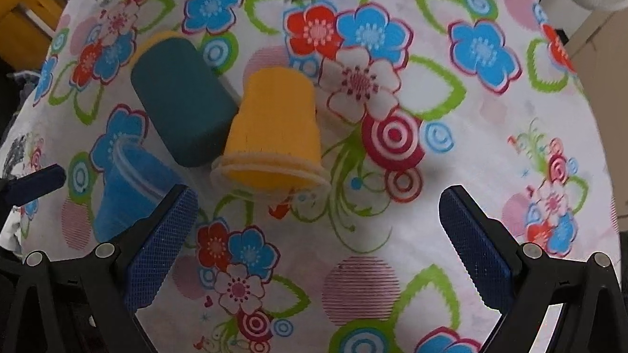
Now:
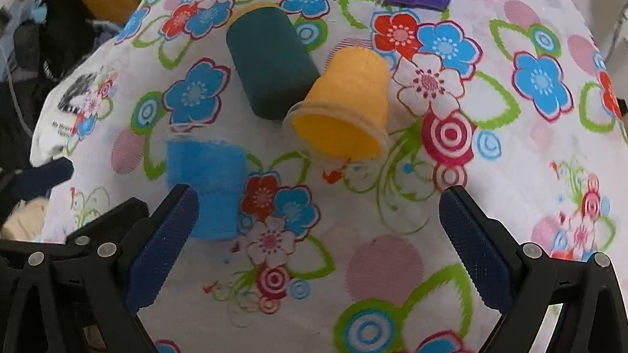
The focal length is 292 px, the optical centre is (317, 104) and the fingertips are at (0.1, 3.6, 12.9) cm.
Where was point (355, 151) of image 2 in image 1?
[294, 181]
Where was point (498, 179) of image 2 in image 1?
[455, 171]
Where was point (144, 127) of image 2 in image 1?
[82, 194]
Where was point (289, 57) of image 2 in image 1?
[199, 91]
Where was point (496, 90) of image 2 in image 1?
[435, 72]
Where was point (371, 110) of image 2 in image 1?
[298, 146]
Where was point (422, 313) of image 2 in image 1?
[409, 319]
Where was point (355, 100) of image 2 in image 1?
[279, 134]
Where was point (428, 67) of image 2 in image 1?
[356, 63]
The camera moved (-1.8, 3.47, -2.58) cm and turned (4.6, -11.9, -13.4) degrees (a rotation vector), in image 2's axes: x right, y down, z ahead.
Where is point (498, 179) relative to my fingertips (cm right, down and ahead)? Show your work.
Same point in image 1: (455, 171)
Lens distortion: significant, but it mostly cancels in the depth
Corrected for the turn = (455, 171) rotated by (-4.6, 11.9, 13.4) degrees = (517, 250)
Parallax in y = 250 − 179 = 71 px
Pixels from centre = 250 − 104 = 146 px
Depth = (focal length × move down − pixels from centre × move ahead) / parallax = (292 × 3.47 − 146 × (-2.58)) / 71 = (1013.24 − (-376.68)) / 71 = 1389.92 / 71 = 19.6 cm
Right of the camera ≈ 14.5 cm
Down from the camera ≈ 6.0 cm
Offset = (right, down, depth) − fingertips = (14.5, 6.0, 19.6) − (0.1, 3.6, 12.9) = (14.4, 2.4, 6.7) cm
If I closed now, would that point be between the fingertips? no
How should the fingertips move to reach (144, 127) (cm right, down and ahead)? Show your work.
Same point in image 1: (82, 194)
Lens distortion: too large to triangulate
Estimated depth ≈ 29.3 cm
Right of the camera ≈ -20.0 cm
Down from the camera ≈ 2.6 cm
Offset = (right, down, depth) − fingertips = (-20.0, 2.6, 29.3) − (0.1, 3.6, 12.9) = (-20.1, -1.0, 16.4) cm
If I closed now, would that point be between the fingertips? no
